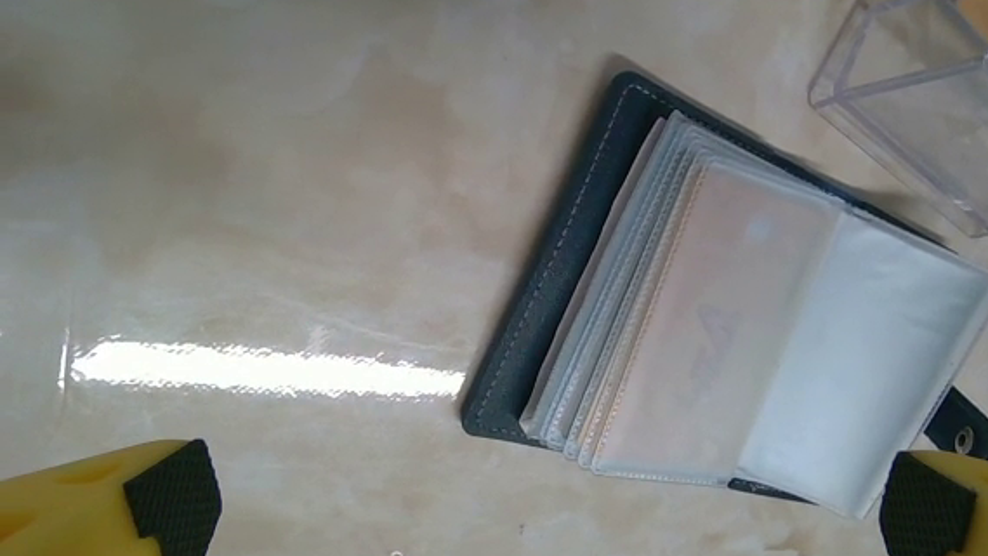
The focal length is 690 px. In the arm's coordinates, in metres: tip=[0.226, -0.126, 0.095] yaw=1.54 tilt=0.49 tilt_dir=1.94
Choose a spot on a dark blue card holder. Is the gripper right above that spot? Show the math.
Dark blue card holder: pixel (730, 329)
Going straight down, the gripper lands at: (397, 285)
Gap right in the image ~ 0.092 m
Gap up in the image ~ -0.022 m
Image right, in the arm's axes = (cos(yaw), sin(yaw)) = (cos(1.54), sin(1.54)) = (0.031, 1.000)
Image up, in the arm's axes = (-sin(yaw), cos(yaw)) = (-1.000, 0.031)
Move = gap right * image right + gap up * image up = 0.092 * (0.031, 1.000) + (-0.022) * (-1.000, 0.031) = (0.025, 0.091) m
New position = tip + move = (0.226, -0.126) + (0.025, 0.091) = (0.251, -0.035) m
Distance to move = sqrt(0.025**2 + 0.091**2) = 0.094 m
Lined up (within 0.02 m)? 0.094 >= 0.02, so no
